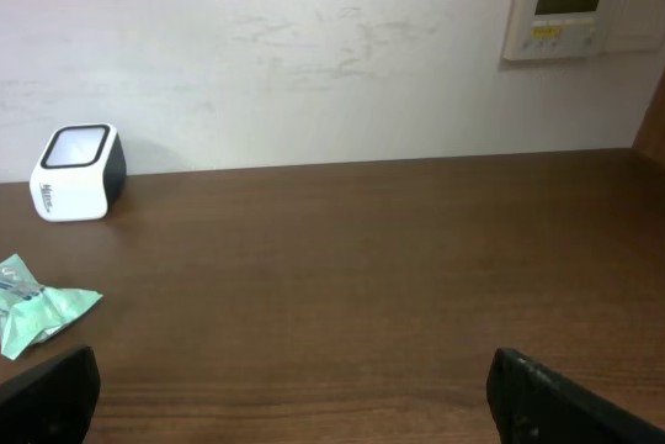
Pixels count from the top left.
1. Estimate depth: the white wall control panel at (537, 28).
54.7 cm
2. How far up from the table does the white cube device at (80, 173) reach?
8.8 cm
